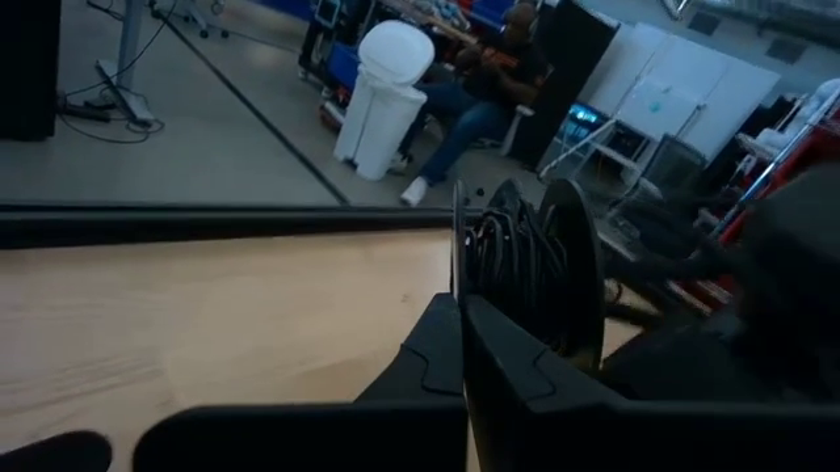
Operator: Check whether the disc at pixel <566, 268> sits less than 2 centimeters away from the jaw tips.
Robot: No.
